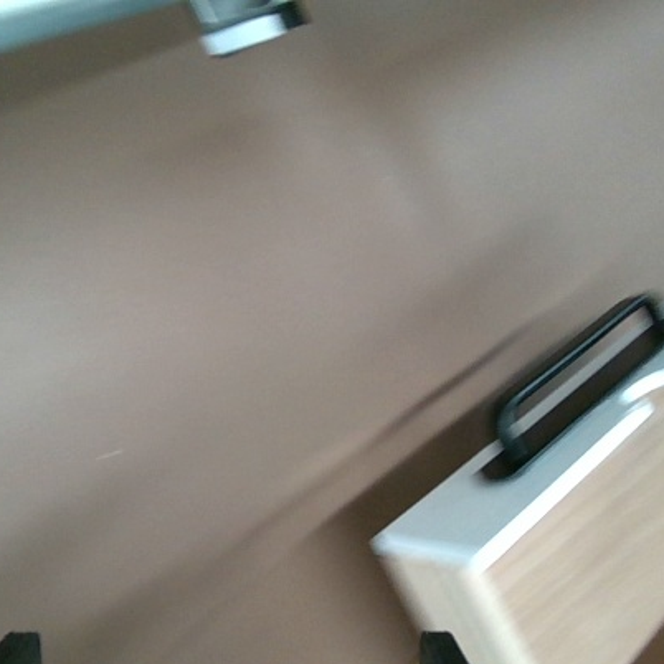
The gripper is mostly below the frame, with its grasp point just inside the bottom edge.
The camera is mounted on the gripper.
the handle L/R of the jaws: right
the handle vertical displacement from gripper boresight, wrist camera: up by 1.7 cm
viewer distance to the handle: 35.4 cm
